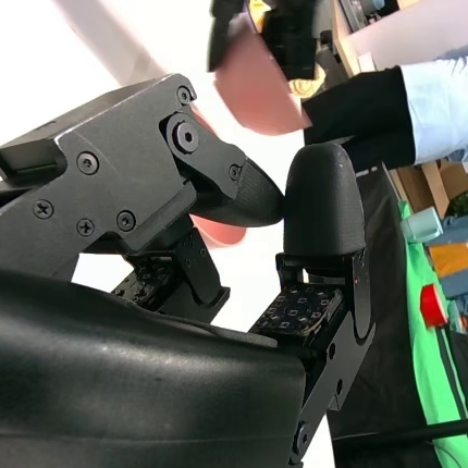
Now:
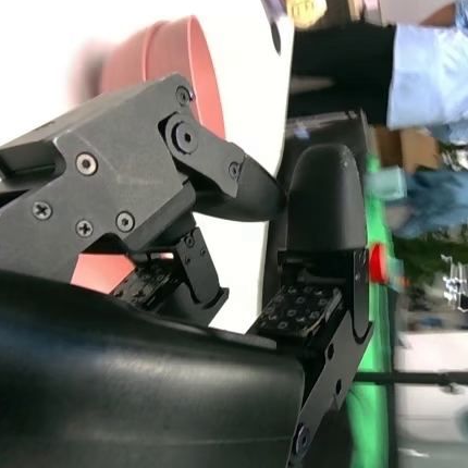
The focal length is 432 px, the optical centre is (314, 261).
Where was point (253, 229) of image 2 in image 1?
hidden
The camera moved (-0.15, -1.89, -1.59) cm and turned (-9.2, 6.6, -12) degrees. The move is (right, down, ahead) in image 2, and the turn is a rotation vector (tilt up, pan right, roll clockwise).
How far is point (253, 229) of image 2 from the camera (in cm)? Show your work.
Match in image 1: hidden, so can't triangulate
Depth: about 64.1 cm
